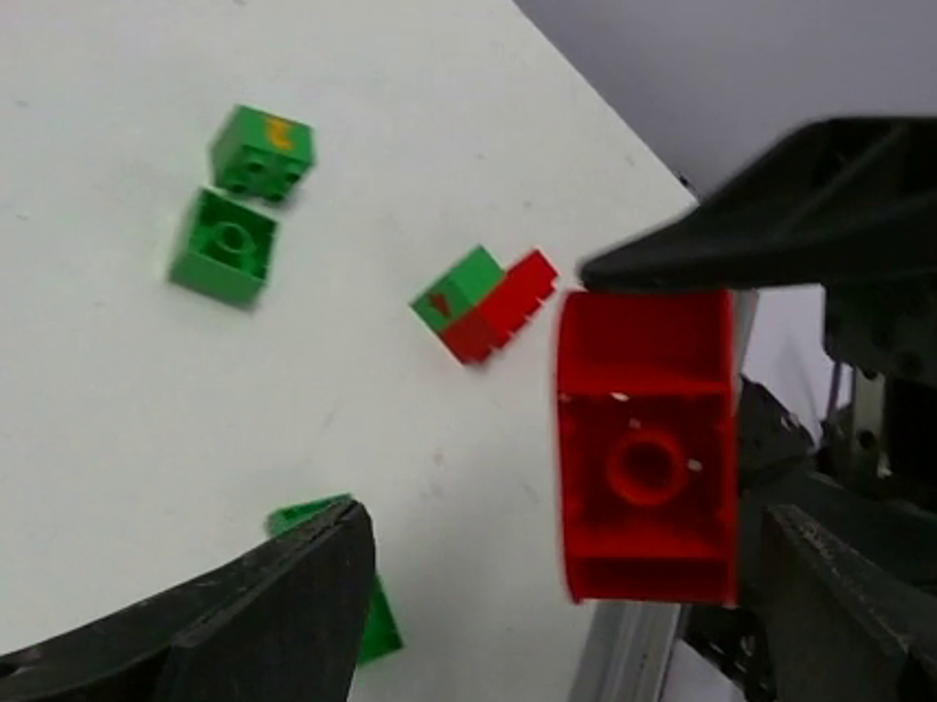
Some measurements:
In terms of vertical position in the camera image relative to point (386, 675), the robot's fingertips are further up.
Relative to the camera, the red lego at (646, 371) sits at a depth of 15.8 cm.
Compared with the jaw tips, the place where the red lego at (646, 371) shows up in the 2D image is higher.
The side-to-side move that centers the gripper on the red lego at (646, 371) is 1.5 cm to the right.
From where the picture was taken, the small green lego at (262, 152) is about 34.3 cm away.
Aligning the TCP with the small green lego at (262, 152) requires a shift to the left.
